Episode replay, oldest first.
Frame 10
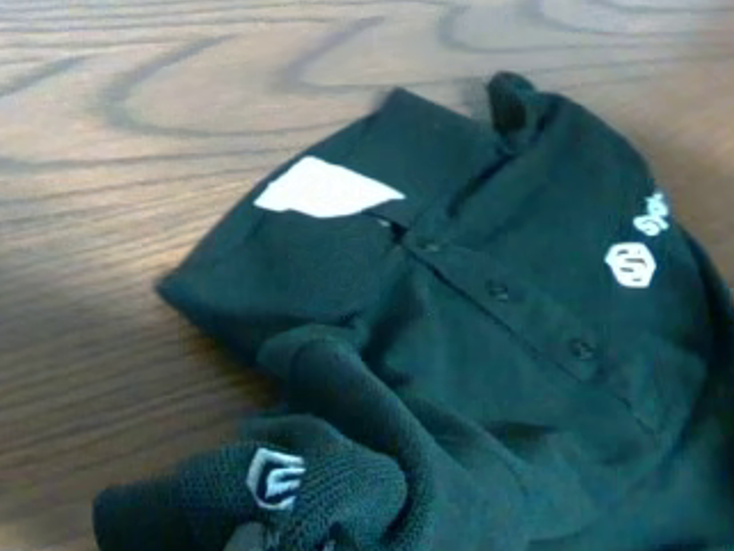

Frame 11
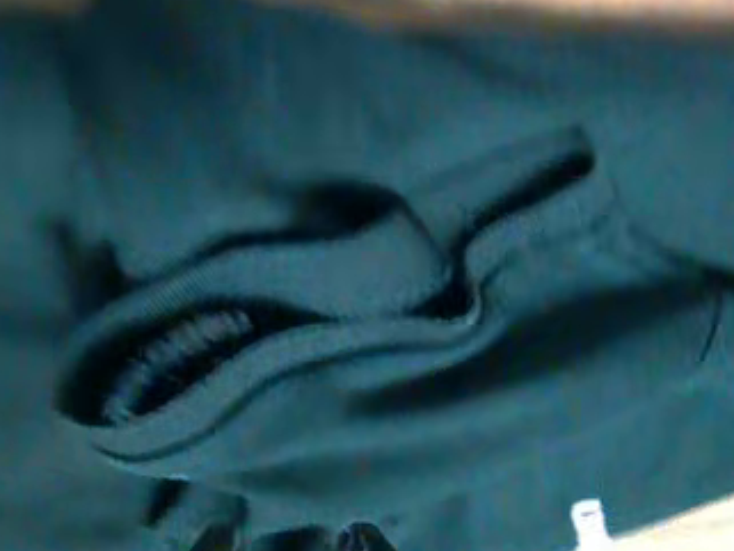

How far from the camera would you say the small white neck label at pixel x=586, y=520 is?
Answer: 26.5 cm
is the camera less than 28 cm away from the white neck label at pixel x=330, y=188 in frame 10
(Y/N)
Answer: N
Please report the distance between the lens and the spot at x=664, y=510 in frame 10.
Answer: 34.8 cm
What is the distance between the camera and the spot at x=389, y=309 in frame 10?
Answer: 34.4 cm
